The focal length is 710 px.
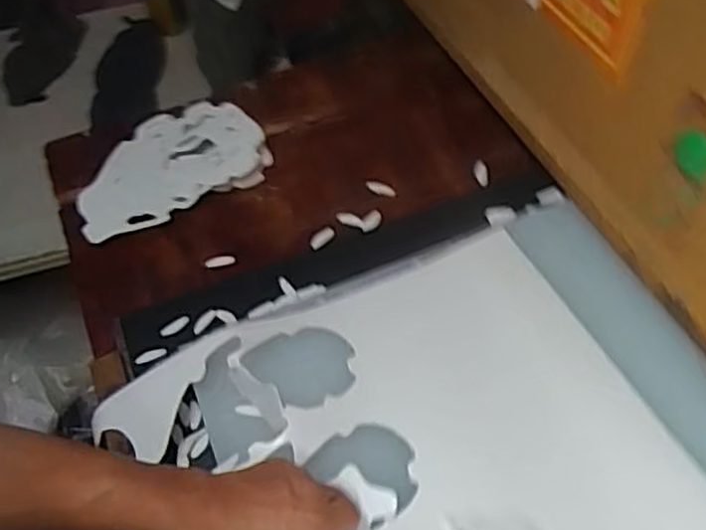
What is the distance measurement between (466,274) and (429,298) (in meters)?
0.051

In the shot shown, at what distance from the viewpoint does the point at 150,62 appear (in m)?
1.277

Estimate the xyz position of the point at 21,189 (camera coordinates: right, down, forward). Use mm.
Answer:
(-523, -119, 1110)

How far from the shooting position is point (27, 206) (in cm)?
108.6

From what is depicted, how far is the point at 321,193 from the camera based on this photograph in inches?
34.63

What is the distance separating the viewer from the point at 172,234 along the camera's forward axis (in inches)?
32.57

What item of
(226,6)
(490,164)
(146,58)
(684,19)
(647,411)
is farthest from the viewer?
(146,58)

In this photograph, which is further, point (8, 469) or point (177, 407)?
point (177, 407)

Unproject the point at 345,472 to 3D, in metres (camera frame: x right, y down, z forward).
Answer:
(-0.006, 0.181, 0.616)

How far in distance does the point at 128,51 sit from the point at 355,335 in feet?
2.720

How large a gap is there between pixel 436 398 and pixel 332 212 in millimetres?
284

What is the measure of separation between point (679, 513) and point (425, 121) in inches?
21.22

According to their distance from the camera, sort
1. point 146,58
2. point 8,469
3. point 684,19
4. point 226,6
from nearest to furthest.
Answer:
1. point 8,469
2. point 684,19
3. point 226,6
4. point 146,58

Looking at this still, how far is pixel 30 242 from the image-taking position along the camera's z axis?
103.1 cm

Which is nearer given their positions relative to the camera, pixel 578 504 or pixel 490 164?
pixel 578 504

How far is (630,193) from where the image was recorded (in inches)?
26.77

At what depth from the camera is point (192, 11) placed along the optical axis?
1.248m

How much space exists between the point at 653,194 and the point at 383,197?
0.321 meters

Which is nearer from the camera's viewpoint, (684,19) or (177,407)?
(684,19)

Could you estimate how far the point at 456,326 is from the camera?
70.4cm

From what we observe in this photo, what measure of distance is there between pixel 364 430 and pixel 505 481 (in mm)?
132

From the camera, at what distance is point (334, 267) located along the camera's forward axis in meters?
0.816

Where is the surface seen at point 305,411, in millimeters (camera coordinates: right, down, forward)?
(-43, 133, 642)
